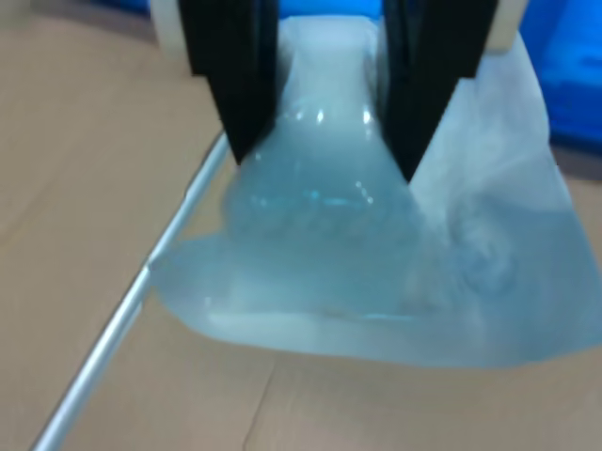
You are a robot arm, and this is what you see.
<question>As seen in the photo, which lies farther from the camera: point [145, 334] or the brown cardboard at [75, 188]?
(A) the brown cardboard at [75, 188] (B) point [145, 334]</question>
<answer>A</answer>
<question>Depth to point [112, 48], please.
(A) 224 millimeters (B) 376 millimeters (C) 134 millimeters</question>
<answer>B</answer>
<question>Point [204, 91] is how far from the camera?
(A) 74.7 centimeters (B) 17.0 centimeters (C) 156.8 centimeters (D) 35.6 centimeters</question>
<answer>D</answer>
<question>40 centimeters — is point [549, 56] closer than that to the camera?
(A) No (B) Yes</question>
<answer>B</answer>
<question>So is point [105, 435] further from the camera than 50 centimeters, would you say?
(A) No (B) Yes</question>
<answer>A</answer>
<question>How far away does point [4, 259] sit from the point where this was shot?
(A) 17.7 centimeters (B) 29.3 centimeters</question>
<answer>B</answer>
